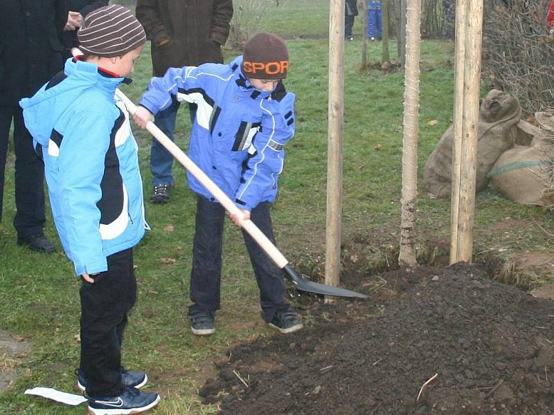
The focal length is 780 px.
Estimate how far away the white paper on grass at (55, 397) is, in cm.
384.2
